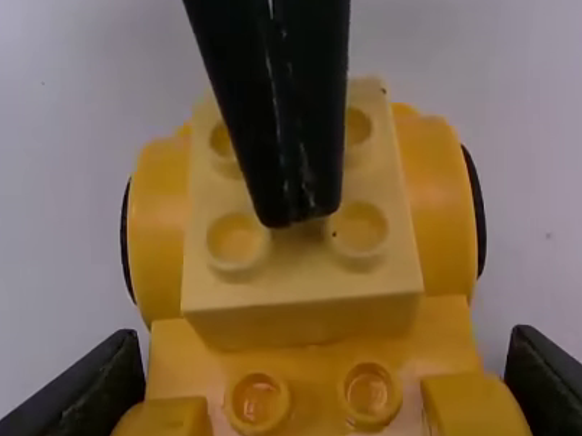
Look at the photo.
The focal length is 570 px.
The gap between the jaw tips and the block at x=337, y=277 is about 26 mm.
